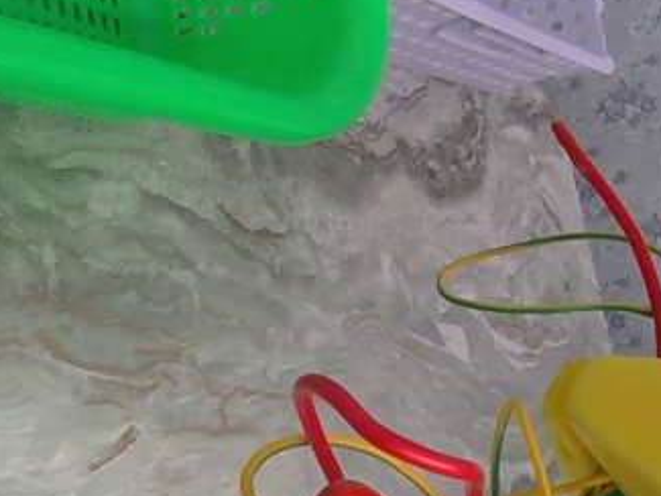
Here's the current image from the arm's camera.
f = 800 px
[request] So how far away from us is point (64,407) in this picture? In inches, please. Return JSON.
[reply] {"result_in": 10.4}
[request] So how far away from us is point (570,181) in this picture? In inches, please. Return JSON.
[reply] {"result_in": 25.1}
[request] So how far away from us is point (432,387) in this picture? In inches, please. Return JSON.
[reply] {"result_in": 17.1}
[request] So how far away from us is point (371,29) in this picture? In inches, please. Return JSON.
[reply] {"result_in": 11.0}
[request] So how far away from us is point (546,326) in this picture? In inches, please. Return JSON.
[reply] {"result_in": 21.8}
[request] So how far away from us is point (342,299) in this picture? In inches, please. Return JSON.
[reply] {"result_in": 15.4}
